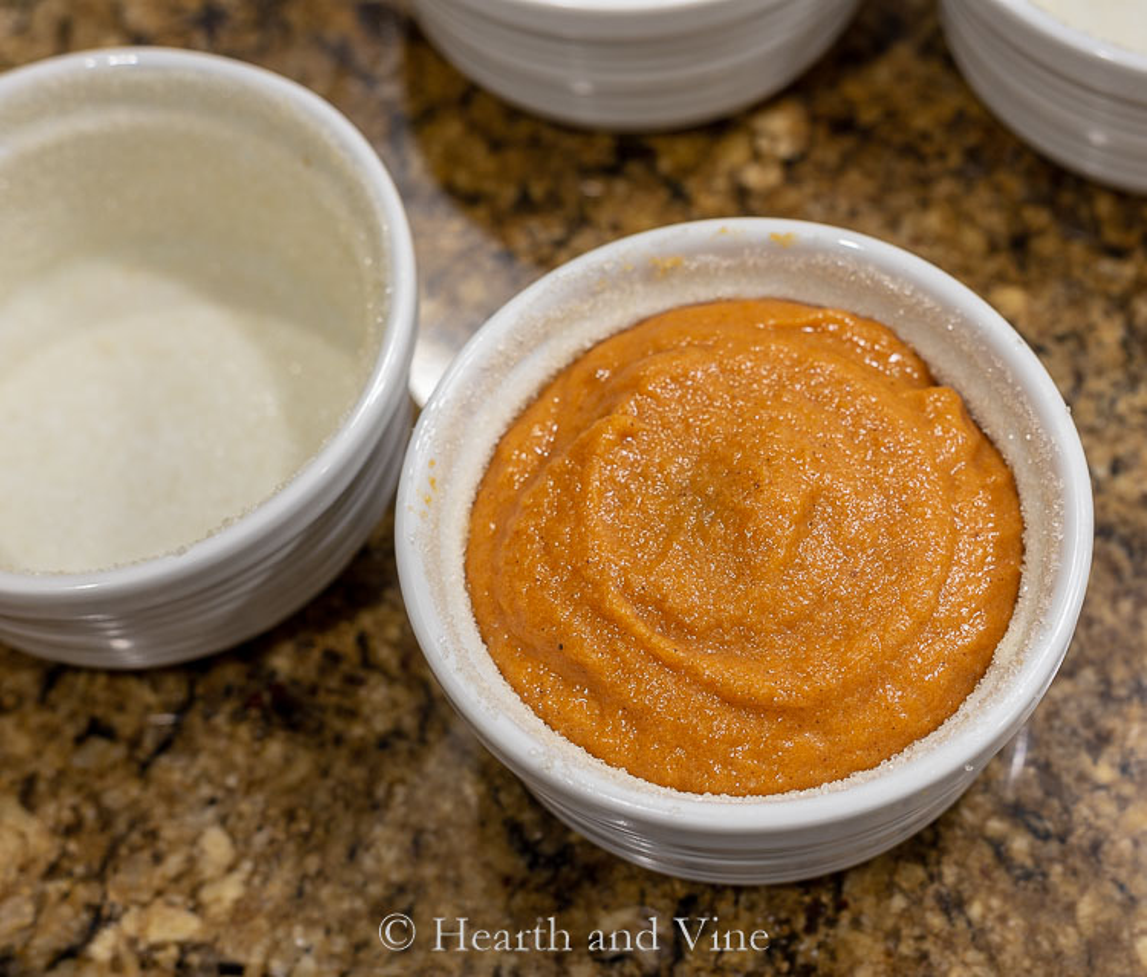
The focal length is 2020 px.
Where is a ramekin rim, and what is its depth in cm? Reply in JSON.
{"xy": [780, 804], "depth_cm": 26.0}
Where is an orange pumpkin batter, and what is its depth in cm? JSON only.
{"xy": [747, 548], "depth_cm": 28.0}
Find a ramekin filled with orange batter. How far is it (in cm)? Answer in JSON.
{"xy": [747, 543], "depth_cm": 28.0}
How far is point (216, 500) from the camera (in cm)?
32.5
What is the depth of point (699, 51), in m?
0.338
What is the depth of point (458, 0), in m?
0.337
